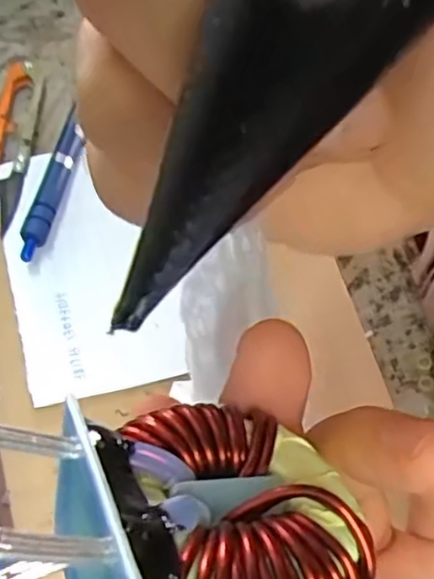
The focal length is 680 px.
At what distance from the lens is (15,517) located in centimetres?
27.3

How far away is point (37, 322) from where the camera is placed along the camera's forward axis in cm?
30.8

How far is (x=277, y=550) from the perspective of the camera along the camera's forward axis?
0.283 ft

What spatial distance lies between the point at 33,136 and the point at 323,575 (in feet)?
1.03

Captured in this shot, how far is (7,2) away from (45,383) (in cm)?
23.0

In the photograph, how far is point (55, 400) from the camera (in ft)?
0.96

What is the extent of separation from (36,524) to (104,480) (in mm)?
213

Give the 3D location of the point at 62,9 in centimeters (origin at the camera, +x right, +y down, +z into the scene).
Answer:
(-8.7, -15.5, 39.7)

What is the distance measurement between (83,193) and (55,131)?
0.167 feet

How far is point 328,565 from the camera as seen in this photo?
0.09m

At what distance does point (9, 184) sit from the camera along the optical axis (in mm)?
337

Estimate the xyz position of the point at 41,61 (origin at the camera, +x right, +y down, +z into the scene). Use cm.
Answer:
(-9.5, -12.2, 38.0)

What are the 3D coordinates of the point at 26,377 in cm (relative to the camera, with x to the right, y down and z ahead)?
(-8.6, 4.0, 30.0)

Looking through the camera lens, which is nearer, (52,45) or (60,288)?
(60,288)

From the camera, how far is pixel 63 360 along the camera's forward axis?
30.2 centimetres

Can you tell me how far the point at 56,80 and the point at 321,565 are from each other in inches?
13.43

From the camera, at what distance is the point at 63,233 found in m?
0.33

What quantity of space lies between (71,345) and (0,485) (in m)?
0.07

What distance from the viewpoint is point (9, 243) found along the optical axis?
323 millimetres
